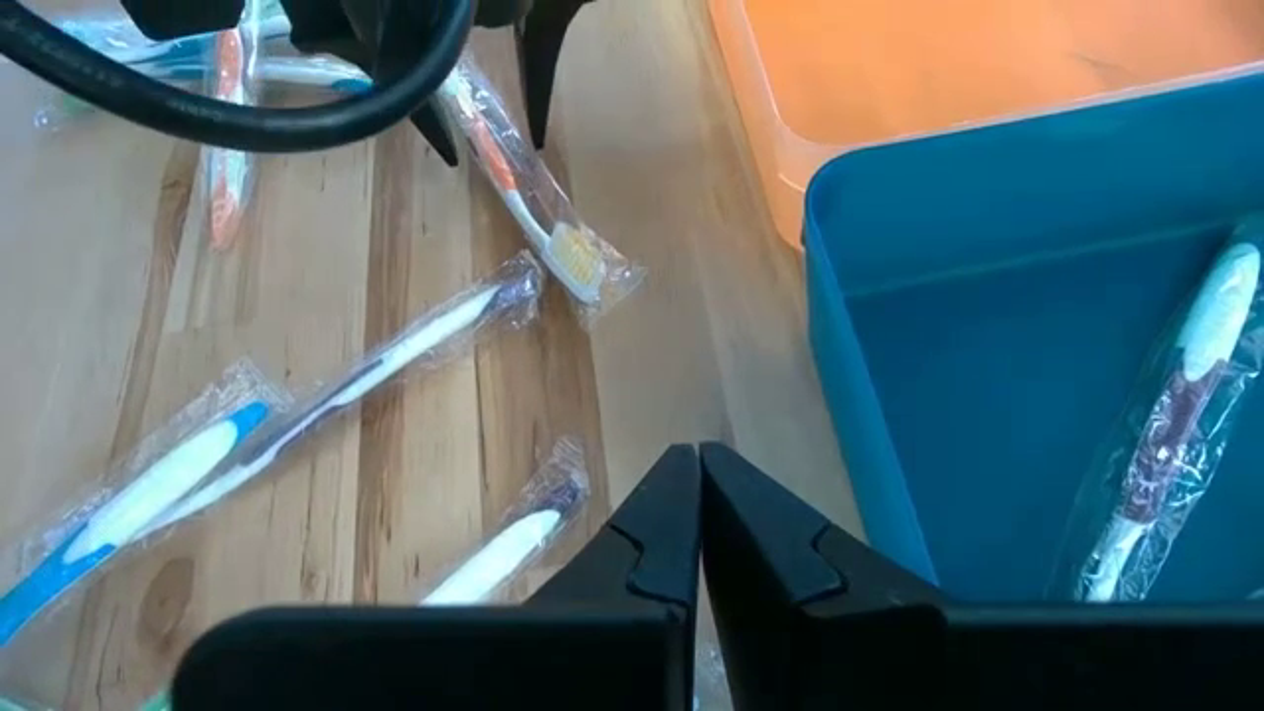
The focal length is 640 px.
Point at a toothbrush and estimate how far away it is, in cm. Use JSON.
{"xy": [111, 530], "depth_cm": 20.5}
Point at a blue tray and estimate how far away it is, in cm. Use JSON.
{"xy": [1016, 239], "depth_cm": 21.6}
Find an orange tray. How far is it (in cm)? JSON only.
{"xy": [858, 72], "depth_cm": 27.7}
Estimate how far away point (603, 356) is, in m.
0.23
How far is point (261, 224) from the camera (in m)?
0.28
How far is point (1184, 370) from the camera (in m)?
0.19
